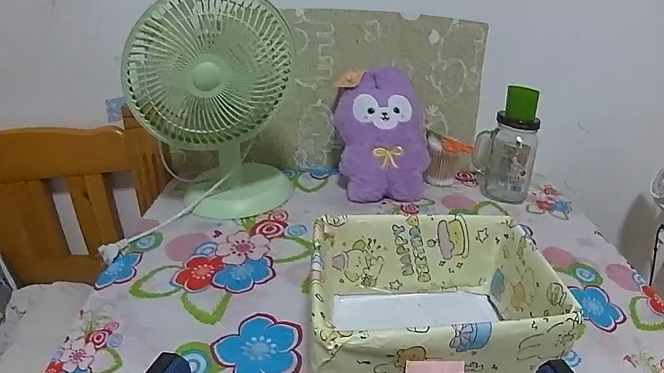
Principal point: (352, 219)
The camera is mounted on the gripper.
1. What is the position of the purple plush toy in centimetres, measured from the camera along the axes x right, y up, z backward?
(2.9, 17.1, -58.9)
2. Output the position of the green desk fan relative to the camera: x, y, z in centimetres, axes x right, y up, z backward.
(-16.8, 20.6, -40.2)
